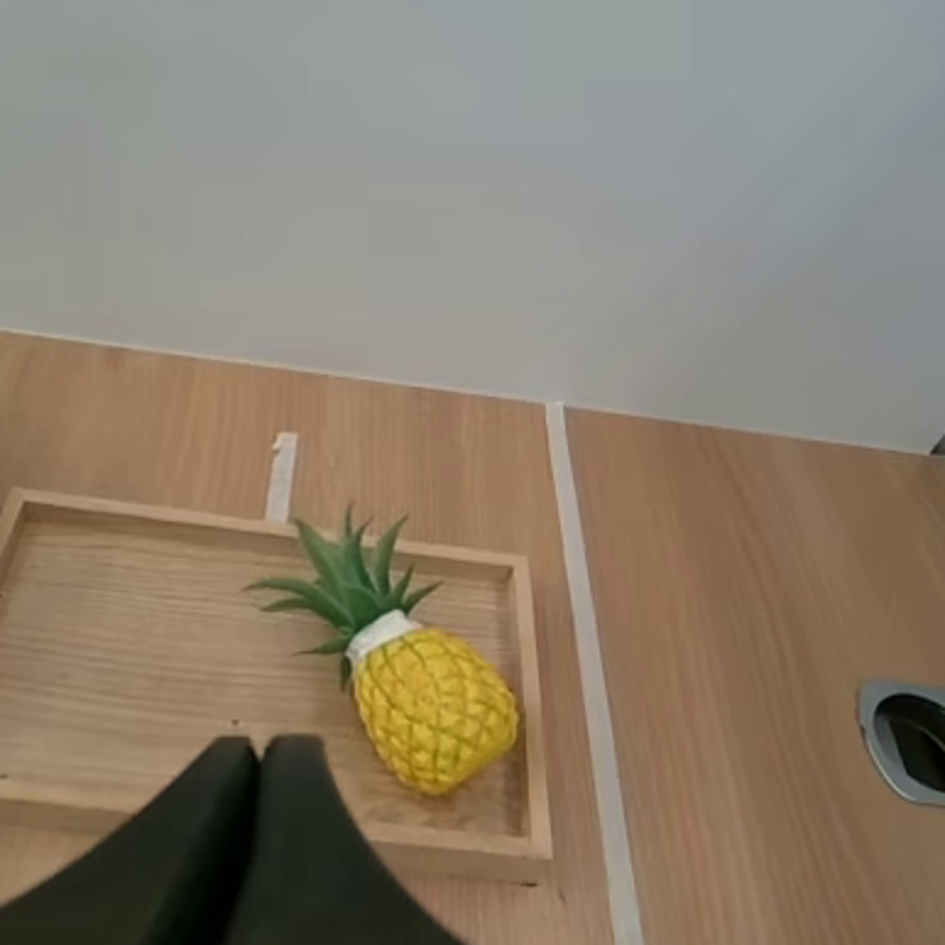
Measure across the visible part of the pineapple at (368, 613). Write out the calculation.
True size ~ 12.7 cm
Opposite edges: (305, 525), (479, 768)
Size in pixels = sqrt((479 - 305)**2 + (768 - 525)**2) = 299 px
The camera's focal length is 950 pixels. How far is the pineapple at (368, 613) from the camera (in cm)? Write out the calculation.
Depth = focal length * true size / size in pixels = 950 * 12.7 / 299 = 40.4 cm
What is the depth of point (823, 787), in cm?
44.4
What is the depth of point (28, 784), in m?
0.37
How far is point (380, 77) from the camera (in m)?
0.46
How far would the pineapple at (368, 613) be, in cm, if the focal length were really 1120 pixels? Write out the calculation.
Depth = focal length * true size / size in pixels = 1120 * 12.7 / 299 = 47.6 cm
